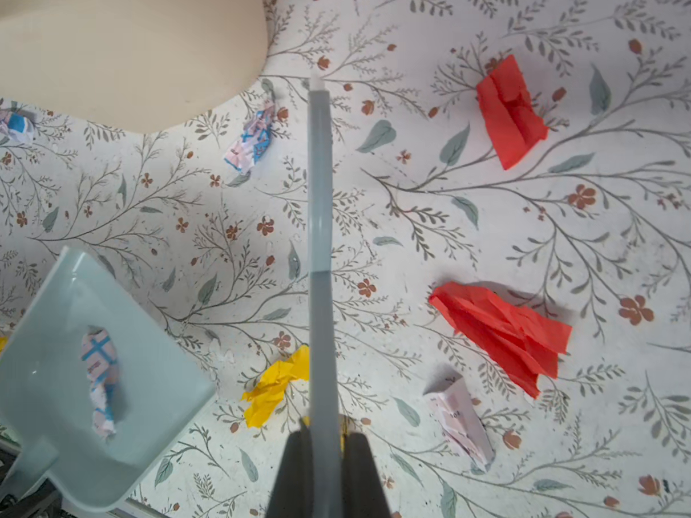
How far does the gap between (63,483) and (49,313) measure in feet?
0.335

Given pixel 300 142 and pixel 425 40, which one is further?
pixel 300 142

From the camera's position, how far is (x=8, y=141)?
0.445 metres

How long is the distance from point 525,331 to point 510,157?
112mm

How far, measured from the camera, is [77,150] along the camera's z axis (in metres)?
0.410

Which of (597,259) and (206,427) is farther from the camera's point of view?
(206,427)

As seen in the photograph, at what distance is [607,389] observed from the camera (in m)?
0.266

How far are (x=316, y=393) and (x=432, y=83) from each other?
0.871ft

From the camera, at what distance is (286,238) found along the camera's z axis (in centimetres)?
33.5

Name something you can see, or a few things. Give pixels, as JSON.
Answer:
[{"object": "hand brush", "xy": [319, 261]}]

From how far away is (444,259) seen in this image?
29.5 centimetres

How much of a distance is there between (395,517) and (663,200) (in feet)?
0.933

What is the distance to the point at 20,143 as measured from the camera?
0.439 meters

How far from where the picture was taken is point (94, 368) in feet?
0.842

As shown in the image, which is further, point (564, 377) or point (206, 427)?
point (206, 427)

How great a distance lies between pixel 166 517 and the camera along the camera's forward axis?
1.258 ft

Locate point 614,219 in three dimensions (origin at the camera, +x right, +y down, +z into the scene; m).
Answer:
(0.177, -0.025, 0.261)

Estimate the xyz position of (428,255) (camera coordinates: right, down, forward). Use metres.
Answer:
(0.063, -0.004, 0.298)
